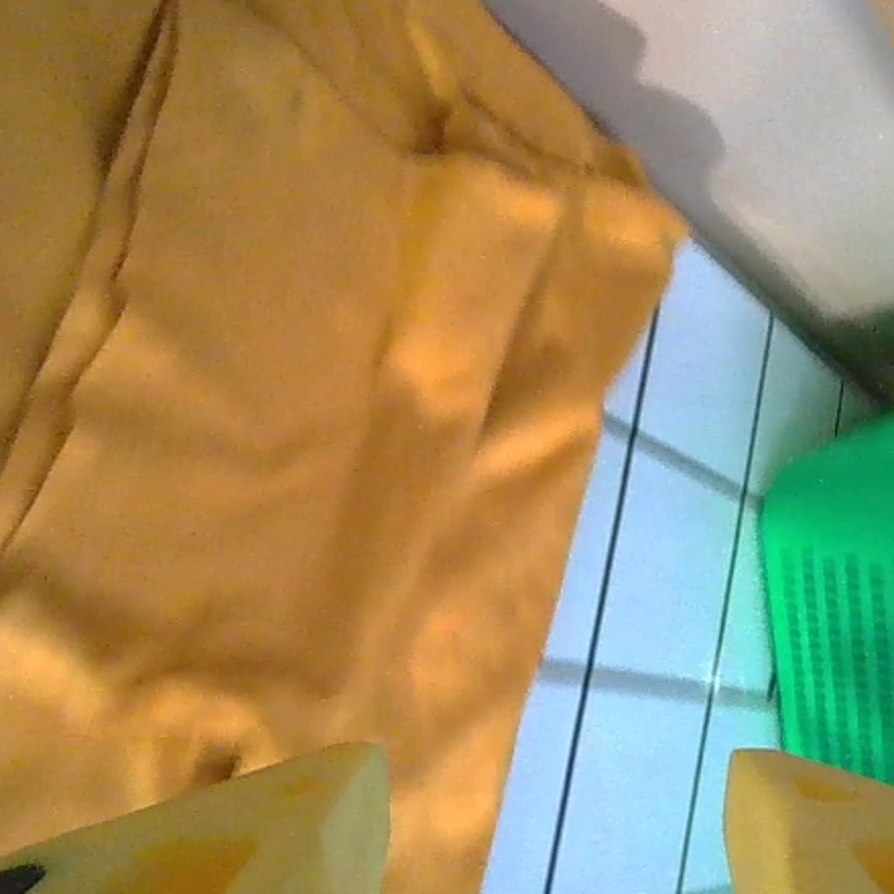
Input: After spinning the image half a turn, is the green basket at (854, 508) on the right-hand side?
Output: No.
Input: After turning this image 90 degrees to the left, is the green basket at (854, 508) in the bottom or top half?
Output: Top.
